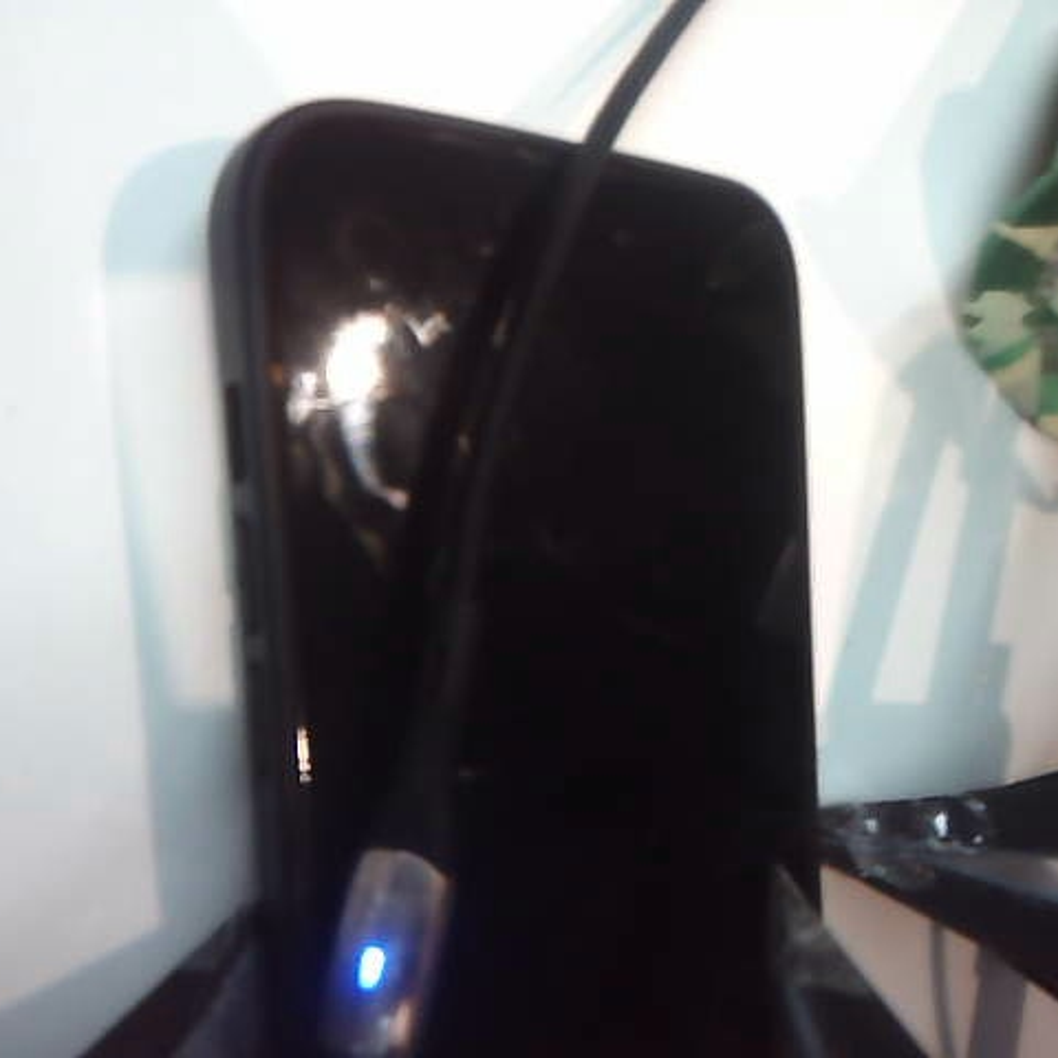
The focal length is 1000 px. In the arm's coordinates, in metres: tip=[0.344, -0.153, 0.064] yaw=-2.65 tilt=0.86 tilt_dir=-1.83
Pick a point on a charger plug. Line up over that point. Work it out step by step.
Charger plug: pixel (384, 970)
Spot straight below the gripper: (461, 904)
Offset right in the image ≈ -0.010 m
Offset up in the image ≈ -0.005 m
Image right, in the arm's axes = (cos(yaw), sin(yaw)) = (cos(-2.65), sin(-2.65)) = (-0.882, -0.472)
Image up, in the arm's axes = (-sin(yaw), cos(yaw)) = (0.472, -0.882)
Move = offset right * image right + offset up * image up = -0.010 * (-0.882, -0.472) + (-0.005) * (0.472, -0.882) = (0.006, 0.009) m
Goal = tip + move = (0.344, -0.153) + (0.006, 0.009) = (0.350, -0.144) m
Distance to move = sqrt(0.006^2 + 0.009^2) = 0.011 m
Lined up before moving (within 0.02 m)? 0.011 < 0.02, so yes
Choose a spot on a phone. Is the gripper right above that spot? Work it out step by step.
Phone: pixel (622, 554)
Spot straight below the gripper: (461, 904)
Offset right in the image ≈ 0.018 m
Offset up in the image ≈ 0.037 m
Image right, in the arm's axes = (cos(yaw), sin(yaw)) = (cos(-2.65), sin(-2.65)) = (-0.882, -0.472)
Image up, in the arm's axes = (-sin(yaw), cos(yaw)) = (0.472, -0.882)
Move = offset right * image right + offset up * image up = 0.018 * (-0.882, -0.472) + 0.037 * (0.472, -0.882) = (0.002, -0.041) m
Goal = tip + move = (0.344, -0.153) + (0.002, -0.041) = (0.346, -0.194) m
Distance to move = sqrt(0.002^2 + (-0.041)^2) = 0.041 m
Lined up (within 0.02 m)? 0.041 >= 0.02, so no
